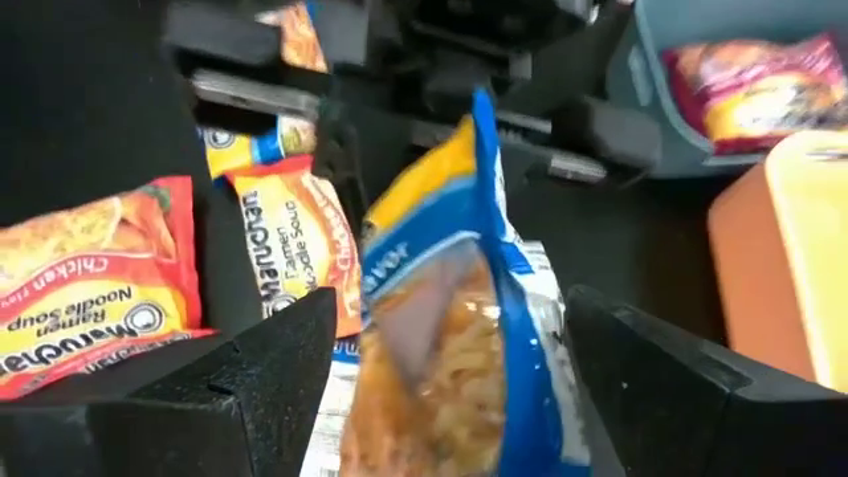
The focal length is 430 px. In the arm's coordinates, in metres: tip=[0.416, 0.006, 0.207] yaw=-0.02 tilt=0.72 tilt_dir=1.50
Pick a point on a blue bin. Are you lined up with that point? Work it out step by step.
Blue bin: pixel (672, 24)
Where the gripper would land if lowered vertically: (462, 308)
Error right in the picture ≈ 0.207 m
Error up in the picture ≈ 0.270 m
Picture right, in the arm's axes = (cos(yaw), sin(yaw)) = (cos(-0.02), sin(-0.02)) = (1.000, -0.020)
Picture up, in the arm's axes = (-sin(yaw), cos(yaw)) = (0.020, 1.000)
Move = error right · picture right + error up · picture up = 0.207 · (1.000, -0.020) + 0.270 · (0.020, 1.000) = (0.212, 0.266) m
Target = tip + move = (0.416, 0.006) + (0.212, 0.266) = (0.628, 0.272) m
Length of the move = √(0.212² + 0.266²) = 0.340 m
Lined up (within 0.02 m)? 0.340 ≥ 0.02, so no
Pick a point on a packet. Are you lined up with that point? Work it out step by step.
Packet: pixel (98, 276)
Where the gripper would land if lowered vertically: (462, 308)
Error right in the picture ≈ -0.203 m
Error up in the picture ≈ 0.048 m
Picture right, in the arm's axes = (cos(yaw), sin(yaw)) = (cos(-0.02), sin(-0.02)) = (1.000, -0.020)
Picture up, in the arm's axes = (-sin(yaw), cos(yaw)) = (0.020, 1.000)
Move = error right · picture right + error up · picture up = -0.203 · (1.000, -0.020) + 0.048 · (0.020, 1.000) = (-0.202, 0.052) m
Target = tip + move = (0.416, 0.006) + (-0.202, 0.052) = (0.214, 0.058) m
Length of the move = √((-0.202)² + 0.052²) = 0.209 m
Lined up (within 0.02 m)? 0.209 ≥ 0.02, so no
